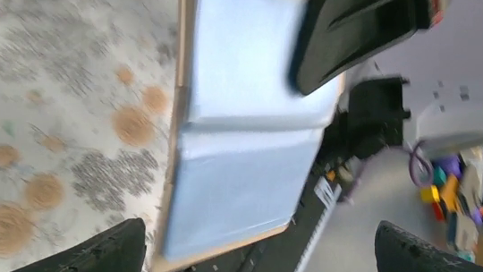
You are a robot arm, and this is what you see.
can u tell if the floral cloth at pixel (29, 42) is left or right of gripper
Left.

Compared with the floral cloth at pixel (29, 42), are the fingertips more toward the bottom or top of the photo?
Bottom.

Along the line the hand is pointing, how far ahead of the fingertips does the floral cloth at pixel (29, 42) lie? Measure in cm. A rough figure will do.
Roughly 22cm.

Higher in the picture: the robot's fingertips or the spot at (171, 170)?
The spot at (171, 170).

